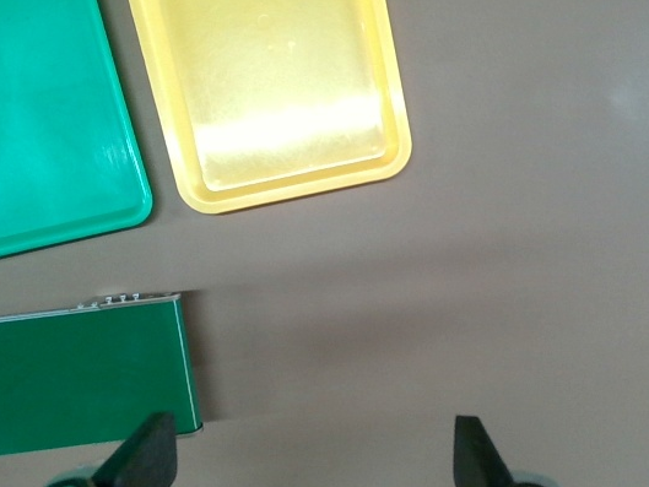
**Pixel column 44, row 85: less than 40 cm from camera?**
no

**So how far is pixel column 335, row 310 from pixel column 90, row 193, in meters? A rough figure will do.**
0.32 m

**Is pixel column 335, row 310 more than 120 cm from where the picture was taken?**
no

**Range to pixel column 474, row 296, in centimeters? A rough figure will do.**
Its depth is about 57 cm.

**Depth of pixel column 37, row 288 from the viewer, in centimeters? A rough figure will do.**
Estimated at 58 cm.

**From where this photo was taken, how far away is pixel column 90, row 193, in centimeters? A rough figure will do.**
About 56 cm from the camera.

